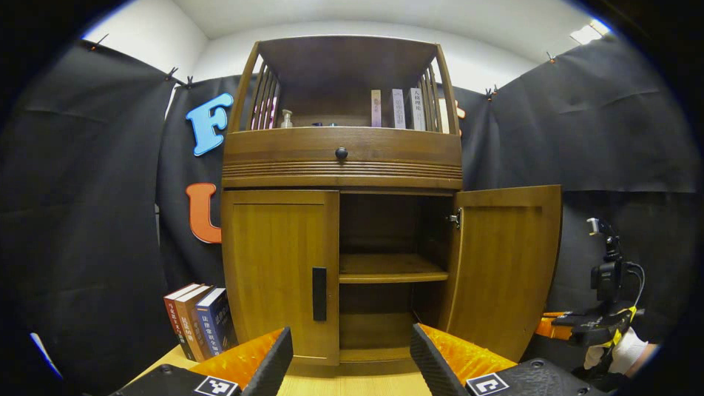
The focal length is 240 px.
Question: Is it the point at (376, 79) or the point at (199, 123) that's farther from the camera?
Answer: the point at (199, 123)

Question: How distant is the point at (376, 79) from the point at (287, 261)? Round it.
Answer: 79 centimeters

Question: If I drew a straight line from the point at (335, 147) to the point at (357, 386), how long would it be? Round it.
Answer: 72 centimeters

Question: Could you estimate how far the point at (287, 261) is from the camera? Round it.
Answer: 49 centimeters

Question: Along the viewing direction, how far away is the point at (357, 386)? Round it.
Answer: 45 centimeters

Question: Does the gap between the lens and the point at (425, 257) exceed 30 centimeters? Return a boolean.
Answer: true

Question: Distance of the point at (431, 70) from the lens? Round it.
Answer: 67 centimeters

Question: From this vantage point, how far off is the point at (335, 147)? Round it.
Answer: 52 centimeters

